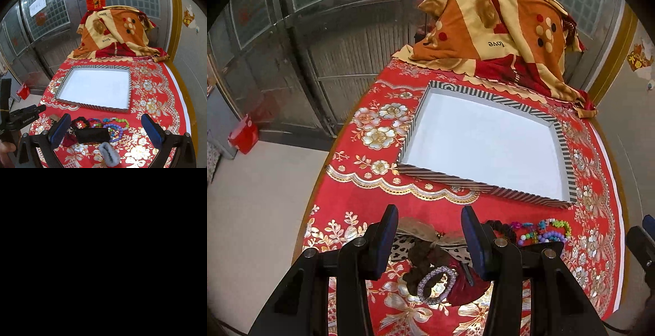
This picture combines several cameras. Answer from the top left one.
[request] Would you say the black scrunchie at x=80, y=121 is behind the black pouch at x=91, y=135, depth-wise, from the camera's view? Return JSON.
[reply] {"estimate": true}
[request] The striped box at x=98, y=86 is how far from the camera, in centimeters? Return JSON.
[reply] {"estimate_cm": 38.3}
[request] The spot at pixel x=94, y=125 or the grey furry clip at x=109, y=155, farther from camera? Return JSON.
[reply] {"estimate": "spot at pixel x=94, y=125"}
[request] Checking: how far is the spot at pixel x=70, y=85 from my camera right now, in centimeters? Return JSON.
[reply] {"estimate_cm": 41.9}
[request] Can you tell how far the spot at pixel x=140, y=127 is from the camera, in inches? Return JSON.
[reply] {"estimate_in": 9.4}
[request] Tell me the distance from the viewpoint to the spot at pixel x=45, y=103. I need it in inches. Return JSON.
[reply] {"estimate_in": 14.3}
